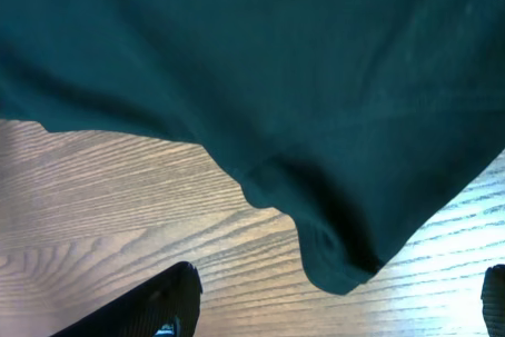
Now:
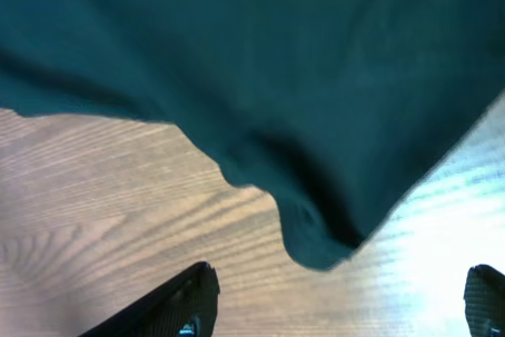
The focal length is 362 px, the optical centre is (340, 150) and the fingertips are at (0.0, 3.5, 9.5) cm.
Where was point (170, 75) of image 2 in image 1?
[198, 97]
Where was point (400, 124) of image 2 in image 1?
[420, 152]
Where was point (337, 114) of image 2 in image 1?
[359, 142]
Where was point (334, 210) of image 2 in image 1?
[352, 235]
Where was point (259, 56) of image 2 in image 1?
[286, 83]
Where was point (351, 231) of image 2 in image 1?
[368, 256]
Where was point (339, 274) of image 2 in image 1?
[354, 296]
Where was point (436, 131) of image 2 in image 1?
[455, 160]
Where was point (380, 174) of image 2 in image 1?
[399, 200]
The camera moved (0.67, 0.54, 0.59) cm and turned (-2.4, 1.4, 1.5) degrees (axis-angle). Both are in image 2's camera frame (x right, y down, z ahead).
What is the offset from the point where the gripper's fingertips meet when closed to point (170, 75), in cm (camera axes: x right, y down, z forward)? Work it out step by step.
Match in image 1: (198, 97)
Lens distortion: small
Without the rotation = (198, 97) rotated by (2.4, -1.4, -1.5) degrees = (185, 85)
Disparity in x = 185 - 170 = 15 px
Pixels from centre = 185 - 340 = -155 px
Depth = (focal length * move right - pixels from centre * move ahead) / disparity = (362 * 0.67 - (-155) * 0.59) / 15 = (242.54 - (-91.45)) / 15 = 333.99 / 15 = 22.3 cm
Right of the camera = (x - centre x) * depth / focal length = (170 - 340) * 22.3 / 362 = -10.5 cm
Down from the camera = (y - centre y) * depth / focal length = (75 - 150) * 22.3 / 362 = -4.6 cm
From the fingertips = (right, down, depth) - fingertips = (-10.5, -4.6, 22.3) - (0.0, 3.5, 9.5) = (-10.5, -8.1, 12.8) cm
Would the fingertips close on that exact spot? no
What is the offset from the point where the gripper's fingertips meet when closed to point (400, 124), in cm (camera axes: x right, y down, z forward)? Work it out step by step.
Match in image 1: (420, 152)
Lens distortion: small
Without the rotation = (420, 152) rotated by (2.4, -1.4, -1.5) degrees = (411, 135)
Disparity in x = 411 - 400 = 11 px
Pixels from centre = 411 - 340 = 71 px
Depth = (focal length * move right - pixels from centre * move ahead) / disparity = (362 * 0.67 - 71 * 0.59) / 11 = (242.54 - 41.89) / 11 = 200.65 / 11 = 18.2 cm
Right of the camera = (x - centre x) * depth / focal length = (400 - 340) * 18.2 / 362 = 3.0 cm
Down from the camera = (y - centre y) * depth / focal length = (124 - 150) * 18.2 / 362 = -1.3 cm
From the fingertips = (right, down, depth) - fingertips = (3.0, -1.3, 18.2) - (0.0, 3.5, 9.5) = (3.0, -4.8, 8.7) cm
Would the fingertips close on that exact spot? no
